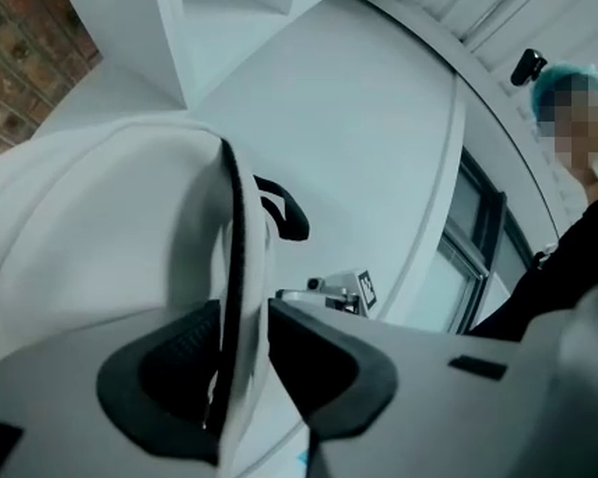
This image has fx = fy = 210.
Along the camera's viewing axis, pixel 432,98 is 91.0 centimeters out.
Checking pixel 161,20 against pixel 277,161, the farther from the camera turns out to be pixel 277,161.
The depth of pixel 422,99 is 88.1 centimeters.
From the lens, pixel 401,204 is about 78.5 centimeters away.
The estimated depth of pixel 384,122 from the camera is 78.3 centimeters.
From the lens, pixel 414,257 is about 77.6 centimeters away.
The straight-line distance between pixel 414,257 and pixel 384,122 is 53.9 centimeters.
